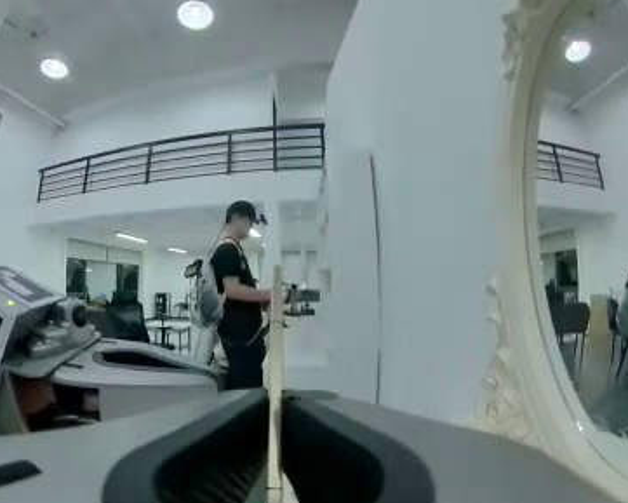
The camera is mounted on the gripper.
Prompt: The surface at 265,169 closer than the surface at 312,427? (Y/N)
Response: N

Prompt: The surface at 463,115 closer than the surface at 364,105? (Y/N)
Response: Y

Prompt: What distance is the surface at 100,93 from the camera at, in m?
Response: 3.59m

